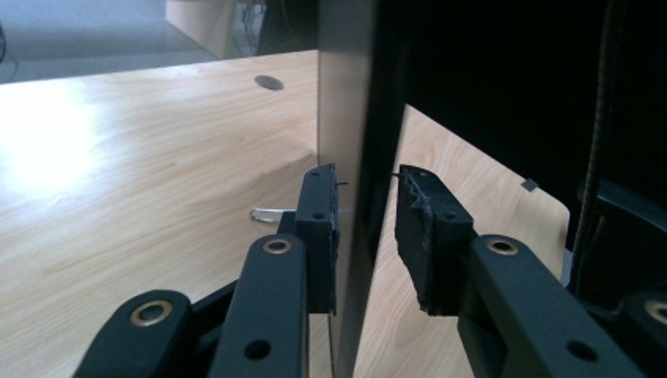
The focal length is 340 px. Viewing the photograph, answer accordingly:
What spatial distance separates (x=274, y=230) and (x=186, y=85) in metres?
0.275

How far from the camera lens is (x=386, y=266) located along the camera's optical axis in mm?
353

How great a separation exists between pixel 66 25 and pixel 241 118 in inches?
72.62

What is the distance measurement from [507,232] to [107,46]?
6.425 ft

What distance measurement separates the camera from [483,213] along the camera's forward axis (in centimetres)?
49.4

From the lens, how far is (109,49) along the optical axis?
1648 millimetres

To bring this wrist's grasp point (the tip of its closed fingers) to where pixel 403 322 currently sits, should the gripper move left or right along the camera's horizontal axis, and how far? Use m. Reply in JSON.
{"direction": "right", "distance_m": 0.053}

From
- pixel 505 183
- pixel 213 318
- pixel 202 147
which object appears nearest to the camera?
pixel 213 318

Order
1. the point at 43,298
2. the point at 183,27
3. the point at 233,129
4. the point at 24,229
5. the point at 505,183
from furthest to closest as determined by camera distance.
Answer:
the point at 183,27 > the point at 505,183 > the point at 233,129 > the point at 24,229 > the point at 43,298

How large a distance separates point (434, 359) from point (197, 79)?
18.42 inches

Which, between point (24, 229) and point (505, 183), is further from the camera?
point (505, 183)

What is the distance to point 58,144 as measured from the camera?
0.326m

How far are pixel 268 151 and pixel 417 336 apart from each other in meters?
0.268

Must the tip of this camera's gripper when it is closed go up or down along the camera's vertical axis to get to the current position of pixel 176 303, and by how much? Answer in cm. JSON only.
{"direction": "down", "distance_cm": 1.7}

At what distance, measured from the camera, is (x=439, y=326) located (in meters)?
0.318

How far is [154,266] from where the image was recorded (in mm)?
269

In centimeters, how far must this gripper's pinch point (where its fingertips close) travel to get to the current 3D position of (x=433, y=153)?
49.6

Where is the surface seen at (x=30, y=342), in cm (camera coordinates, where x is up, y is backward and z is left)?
(-9.4, -20.8, 18.6)

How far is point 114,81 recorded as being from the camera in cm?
42.9

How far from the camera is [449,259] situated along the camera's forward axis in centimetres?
7.6

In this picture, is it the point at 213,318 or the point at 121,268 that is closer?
the point at 213,318

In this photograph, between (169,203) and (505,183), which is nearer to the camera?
(169,203)

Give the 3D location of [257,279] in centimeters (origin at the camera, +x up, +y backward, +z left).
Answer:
(-1.6, -6.0, 1.3)

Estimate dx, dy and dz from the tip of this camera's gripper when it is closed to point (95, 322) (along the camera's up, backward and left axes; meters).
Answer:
(-0.087, -0.116, 0.170)

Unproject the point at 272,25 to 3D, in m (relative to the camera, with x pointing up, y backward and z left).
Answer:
(0.747, -1.559, 0.278)

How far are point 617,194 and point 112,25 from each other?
227.3cm

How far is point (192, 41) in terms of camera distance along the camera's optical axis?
2.021m
